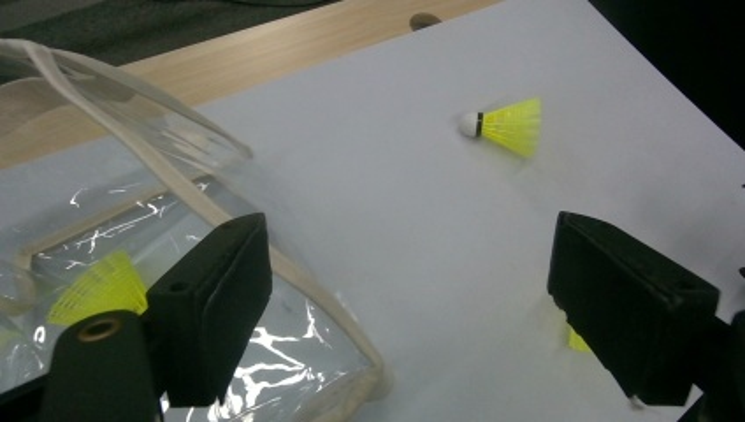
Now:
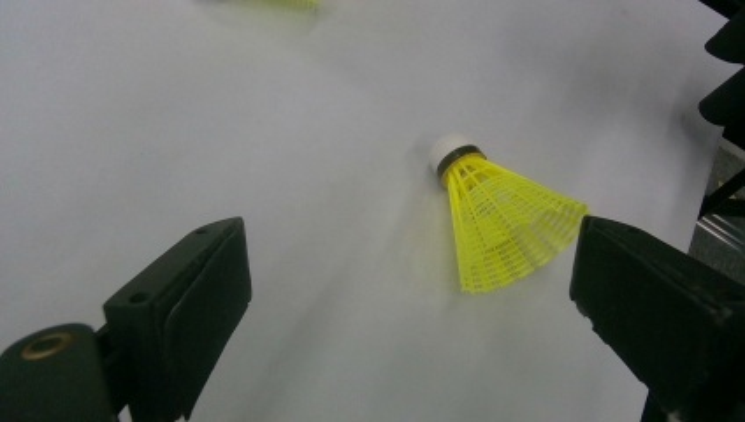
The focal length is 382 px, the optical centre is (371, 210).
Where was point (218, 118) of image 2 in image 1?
[465, 212]
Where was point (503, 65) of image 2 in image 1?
[629, 222]
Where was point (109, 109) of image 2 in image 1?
[417, 194]
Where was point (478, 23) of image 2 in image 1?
[621, 189]
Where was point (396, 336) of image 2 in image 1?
[527, 354]
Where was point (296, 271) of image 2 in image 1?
[487, 304]
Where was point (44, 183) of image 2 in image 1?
[389, 224]
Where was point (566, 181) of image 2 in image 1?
hidden
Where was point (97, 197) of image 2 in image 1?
[408, 238]
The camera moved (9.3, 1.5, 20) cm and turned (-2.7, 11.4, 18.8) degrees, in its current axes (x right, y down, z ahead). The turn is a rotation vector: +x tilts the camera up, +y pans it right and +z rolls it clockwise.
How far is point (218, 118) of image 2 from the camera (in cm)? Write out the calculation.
Match in image 1: (465, 212)
Lens distortion: small
Without the rotation = (465, 212) rotated by (2.7, -11.4, -18.8) degrees = (381, 177)
Disparity in x = 381 − 218 = 163 px
Pixels from centre = 381 − 371 = 10 px
Depth = (focal length × move right − pixels from centre × move ahead) ÷ disparity = (382 × 9.3 − 10 × 20) ÷ 163 = (3552.6 − 200) ÷ 163 = 3352.6 ÷ 163 = 20.6 cm
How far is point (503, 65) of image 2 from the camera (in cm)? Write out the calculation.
Match in image 1: (629, 222)
Lens distortion: small
Without the rotation = (629, 222) rotated by (2.7, -11.4, -18.8) degrees = (521, 140)
Disparity in y = 140 − 65 = 75 px
Pixels from centre = 140 − 210 = -70 px
Depth = (focal length × move down − pixels from centre × move ahead) ÷ disparity = (382 × 1.5 − (-70) × 20) ÷ 75 = (573 − (-1400)) ÷ 75 = 1973 ÷ 75 = 26.3 cm
